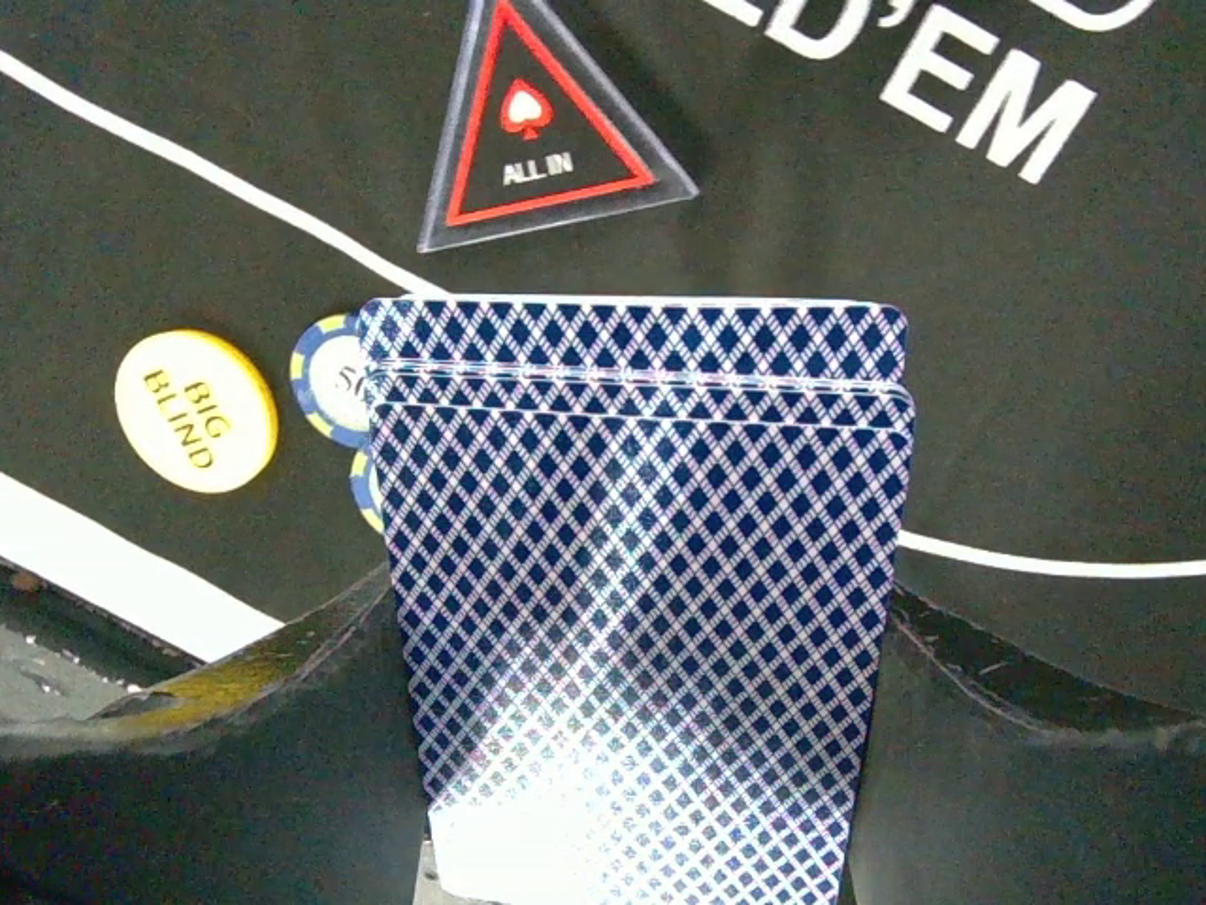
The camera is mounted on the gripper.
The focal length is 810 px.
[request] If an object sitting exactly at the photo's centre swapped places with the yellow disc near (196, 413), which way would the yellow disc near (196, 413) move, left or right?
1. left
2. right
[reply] 2
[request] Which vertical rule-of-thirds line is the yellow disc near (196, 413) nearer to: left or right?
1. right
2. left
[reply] 2
